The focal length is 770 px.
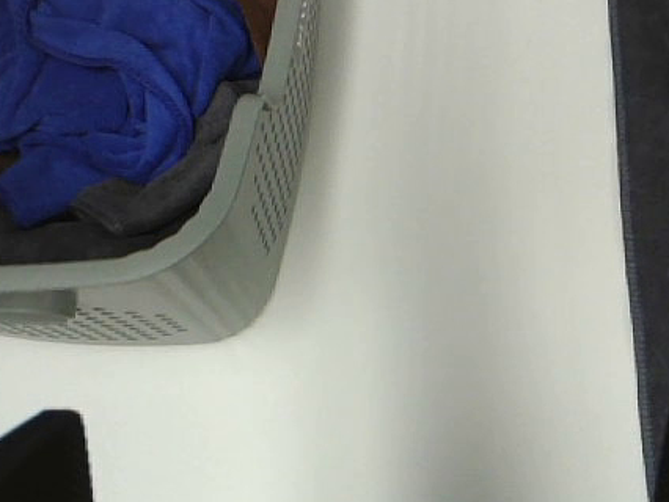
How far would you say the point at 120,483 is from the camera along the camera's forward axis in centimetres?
43.3

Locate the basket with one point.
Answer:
(261,152)

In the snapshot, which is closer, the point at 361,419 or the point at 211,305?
the point at 211,305

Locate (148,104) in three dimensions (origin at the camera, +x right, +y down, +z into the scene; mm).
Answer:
(-99, -79, 424)

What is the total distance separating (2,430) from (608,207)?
0.380 m

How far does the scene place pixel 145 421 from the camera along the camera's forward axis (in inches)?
17.51

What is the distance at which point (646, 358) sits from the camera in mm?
440

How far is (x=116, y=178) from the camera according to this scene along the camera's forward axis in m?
0.421

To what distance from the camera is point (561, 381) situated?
1.443ft

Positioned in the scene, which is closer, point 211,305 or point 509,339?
point 211,305

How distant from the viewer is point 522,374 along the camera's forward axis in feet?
1.452

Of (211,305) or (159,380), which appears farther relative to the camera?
(159,380)

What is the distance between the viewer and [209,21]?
0.438 m

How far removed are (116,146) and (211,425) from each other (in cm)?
16.3

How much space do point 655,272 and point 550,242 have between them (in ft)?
0.210

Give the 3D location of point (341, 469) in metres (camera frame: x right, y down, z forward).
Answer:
(0.004, 0.121, 0.429)

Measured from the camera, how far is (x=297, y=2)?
357 mm

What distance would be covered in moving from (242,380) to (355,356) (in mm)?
66
